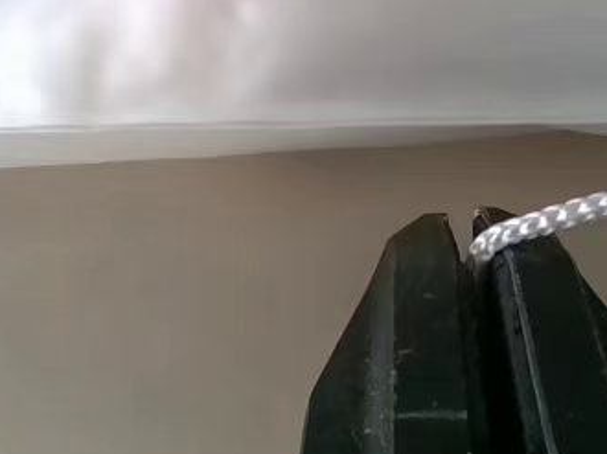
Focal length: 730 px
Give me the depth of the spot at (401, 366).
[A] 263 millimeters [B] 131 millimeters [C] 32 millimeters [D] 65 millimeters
D
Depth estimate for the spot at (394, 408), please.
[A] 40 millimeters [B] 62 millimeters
B
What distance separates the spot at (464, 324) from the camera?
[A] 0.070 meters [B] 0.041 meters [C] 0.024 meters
A
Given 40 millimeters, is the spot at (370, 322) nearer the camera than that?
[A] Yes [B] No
B
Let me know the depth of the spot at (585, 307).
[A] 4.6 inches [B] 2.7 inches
B
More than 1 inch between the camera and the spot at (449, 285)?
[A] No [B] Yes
B
